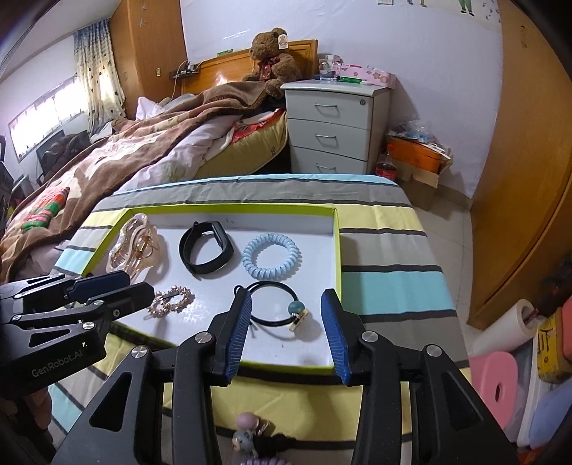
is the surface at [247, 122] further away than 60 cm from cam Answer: Yes
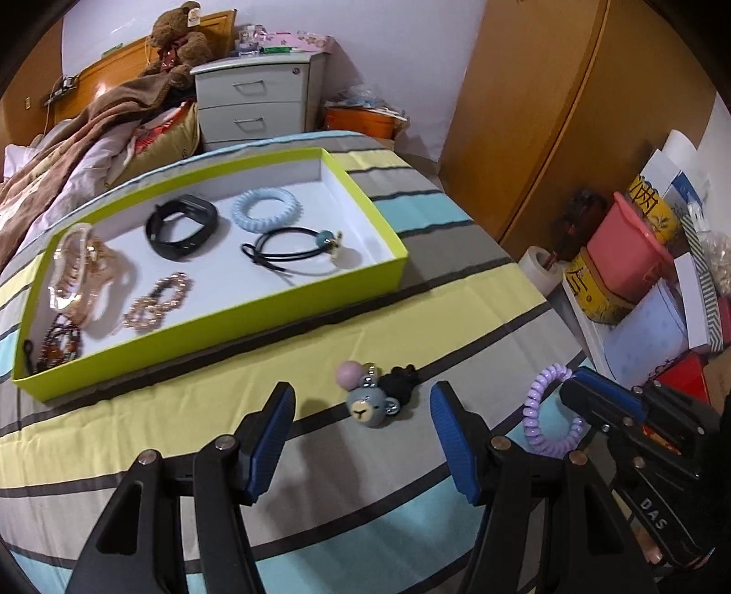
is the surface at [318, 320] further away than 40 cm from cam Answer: No
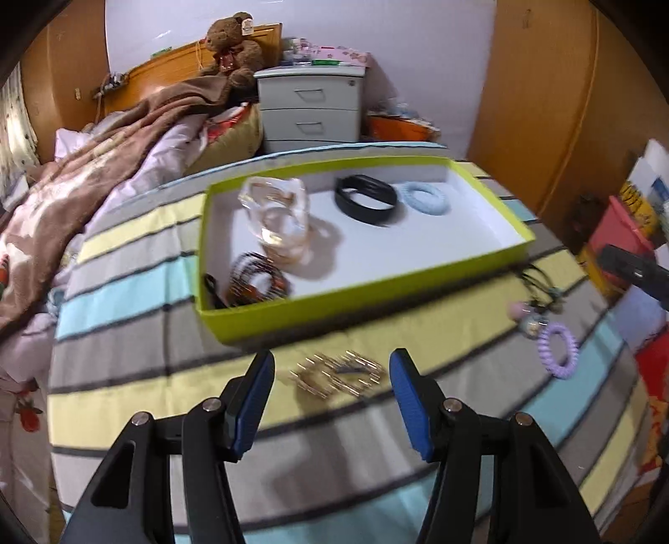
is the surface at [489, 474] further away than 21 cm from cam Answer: No
